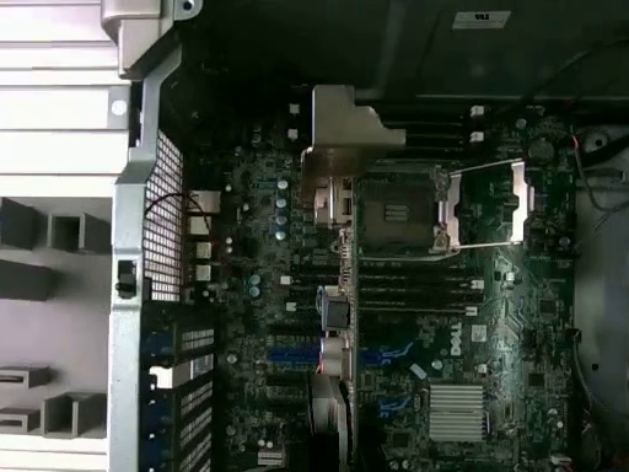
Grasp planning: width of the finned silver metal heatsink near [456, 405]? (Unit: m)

approximately 0.042 metres

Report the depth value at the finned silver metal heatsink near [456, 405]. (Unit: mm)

approximately 381 millimetres

